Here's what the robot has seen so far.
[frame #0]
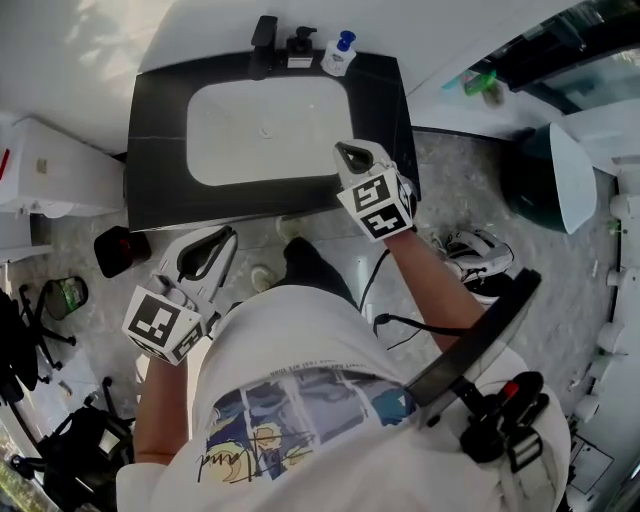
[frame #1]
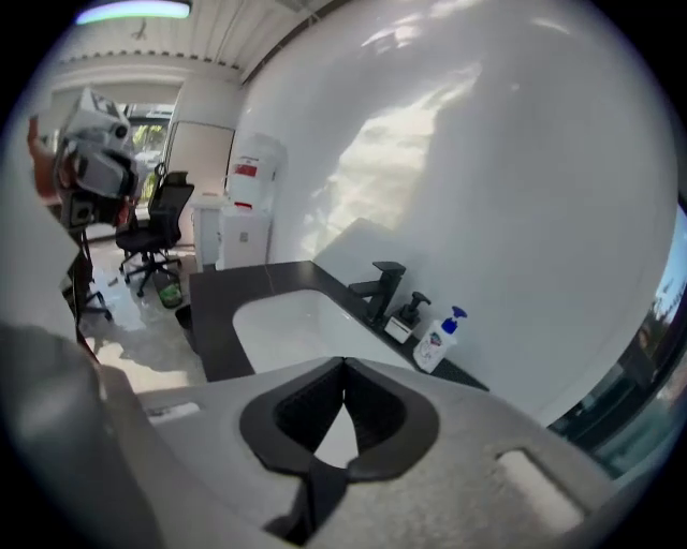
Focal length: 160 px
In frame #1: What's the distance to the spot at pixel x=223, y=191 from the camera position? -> roughly 2058 mm
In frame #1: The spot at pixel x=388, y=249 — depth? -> roughly 483 mm
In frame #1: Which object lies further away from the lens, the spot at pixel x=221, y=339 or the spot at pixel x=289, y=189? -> the spot at pixel x=289, y=189
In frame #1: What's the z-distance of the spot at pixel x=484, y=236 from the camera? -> roughly 305 mm
